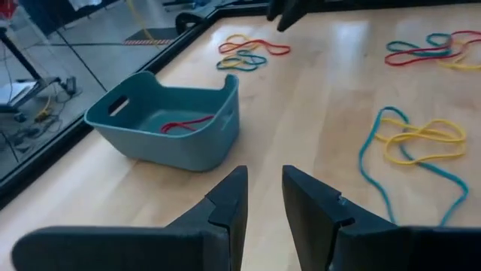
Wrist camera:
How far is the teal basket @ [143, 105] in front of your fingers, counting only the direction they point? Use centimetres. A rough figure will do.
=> 22 centimeters in the pointing direction.
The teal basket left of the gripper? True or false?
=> True.
